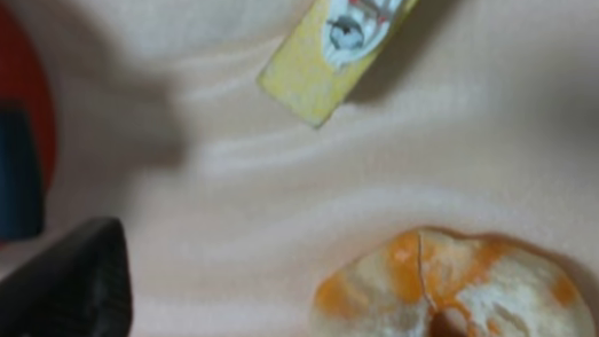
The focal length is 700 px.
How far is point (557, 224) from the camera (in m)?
0.255
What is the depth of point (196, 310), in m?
0.291
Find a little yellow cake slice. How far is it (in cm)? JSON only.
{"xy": [349, 23], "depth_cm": 20.6}
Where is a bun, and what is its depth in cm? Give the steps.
Location: (452, 298)
Edges: (314, 294), (581, 294)
Apparent size = 581 - 314 = 267 px
Actual size ~ 9.6 cm
Depth = focal length * actual size / apparent size = 700 * 9.6 / 267 = 25.2 cm
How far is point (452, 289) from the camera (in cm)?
25.3
